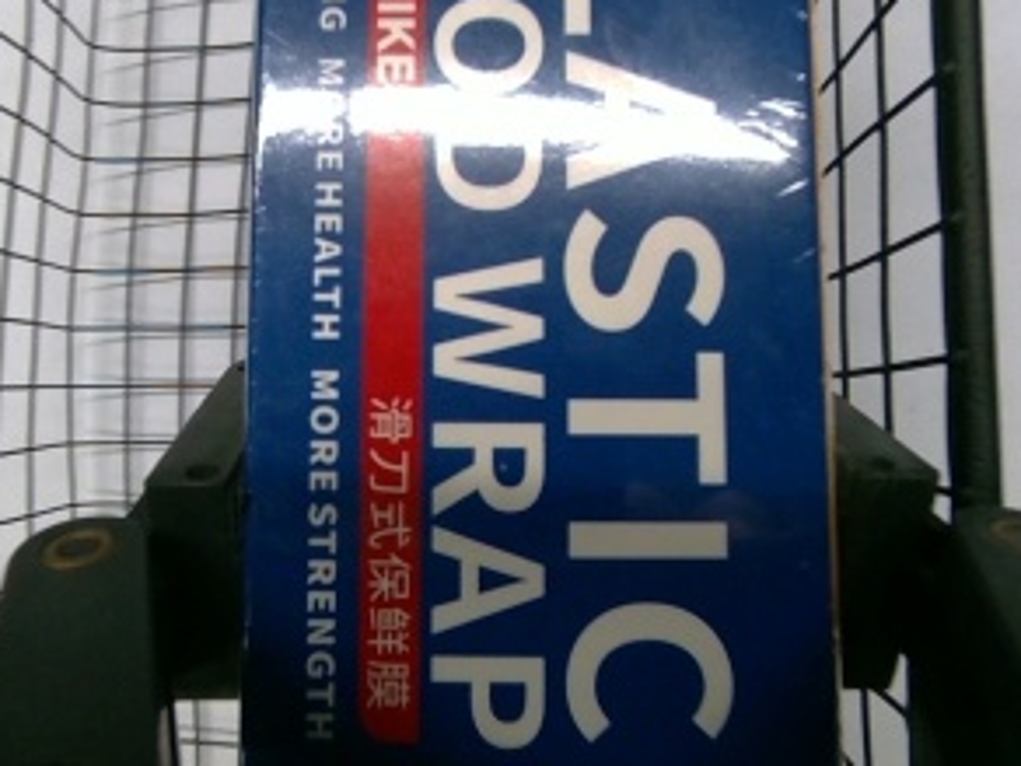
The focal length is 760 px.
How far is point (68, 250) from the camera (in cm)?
17.9
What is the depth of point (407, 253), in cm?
5.8
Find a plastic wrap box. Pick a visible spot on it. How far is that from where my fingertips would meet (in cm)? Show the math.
Where the fingertips would meet: at (502, 404), depth ≈ 11.2 cm
Plastic wrap box: at (536, 362), depth ≈ 5.7 cm
Forward = object depth - fingertip depth = 5.7 - 11.2 = -5.5 cm
Right of the fingertips ≈ -0.2 cm
Down from the fingertips ≈ -0.7 cm
Distance = √(forward² + right² + down²) = √((-5.5)² + (-0.2)² + (-0.7)²) = 5.5 cm
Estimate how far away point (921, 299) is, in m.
0.14
